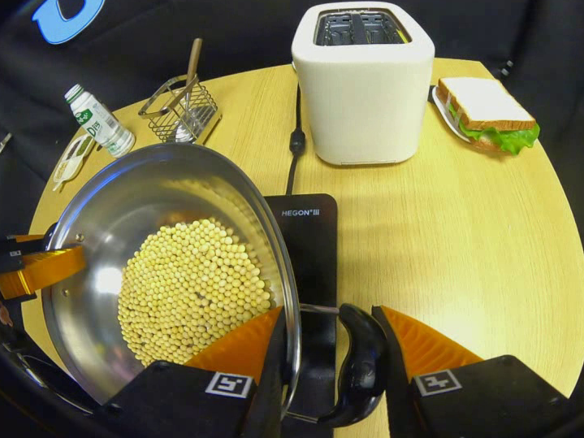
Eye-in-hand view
Of the bench at (x=460, y=240) and the point at (x=270, y=136), is the latter farther from the camera? Yes or no? Yes.
What's the distance from my viewpoint to the point at (x=402, y=123)? 8.3 inches.
What's the distance to the cooktop at (x=309, y=240) from the camera position? 8.5 inches.
Let me check the distance from the point at (x=401, y=202) to the bench at (x=460, y=240). 3.0 inches.
